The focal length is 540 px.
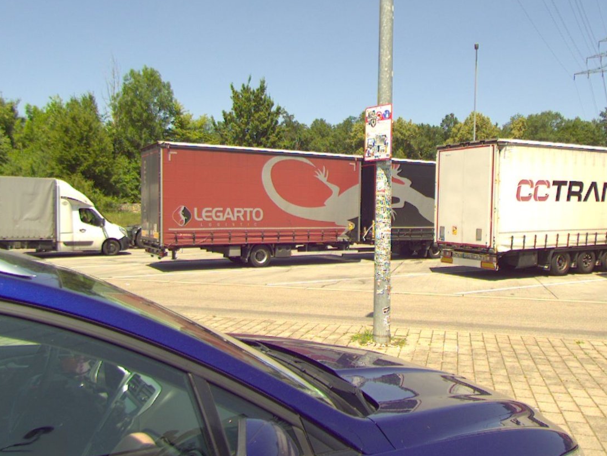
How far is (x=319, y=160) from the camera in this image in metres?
20.2

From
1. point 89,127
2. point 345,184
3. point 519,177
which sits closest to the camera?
point 519,177

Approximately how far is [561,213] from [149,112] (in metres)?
38.1

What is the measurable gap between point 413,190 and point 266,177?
22.0 feet

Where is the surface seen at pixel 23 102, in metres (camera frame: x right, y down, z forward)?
(-22.61, -9.76, 44.52)

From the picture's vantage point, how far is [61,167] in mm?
37038

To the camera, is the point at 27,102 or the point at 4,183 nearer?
the point at 4,183

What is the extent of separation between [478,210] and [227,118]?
3268 centimetres

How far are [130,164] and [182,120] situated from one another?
520cm

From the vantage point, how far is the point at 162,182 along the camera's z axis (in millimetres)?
17417

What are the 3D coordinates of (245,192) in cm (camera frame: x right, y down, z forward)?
(-200, -118, 1884)

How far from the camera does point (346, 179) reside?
20996 millimetres

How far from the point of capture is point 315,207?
2025cm

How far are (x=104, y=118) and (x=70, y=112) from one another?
998cm

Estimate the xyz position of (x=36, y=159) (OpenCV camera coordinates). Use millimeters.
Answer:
(-17972, -4430, 37009)

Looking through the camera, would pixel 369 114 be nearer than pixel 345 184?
Yes

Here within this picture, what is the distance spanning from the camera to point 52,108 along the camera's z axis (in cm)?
4227

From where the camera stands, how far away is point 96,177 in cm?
3782

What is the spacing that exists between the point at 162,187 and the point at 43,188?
25.0 feet

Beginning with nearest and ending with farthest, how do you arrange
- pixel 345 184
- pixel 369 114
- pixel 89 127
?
1. pixel 369 114
2. pixel 345 184
3. pixel 89 127

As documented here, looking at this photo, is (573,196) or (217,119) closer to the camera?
(573,196)

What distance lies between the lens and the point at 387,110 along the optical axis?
6.43 meters

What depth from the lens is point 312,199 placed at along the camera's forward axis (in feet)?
66.1
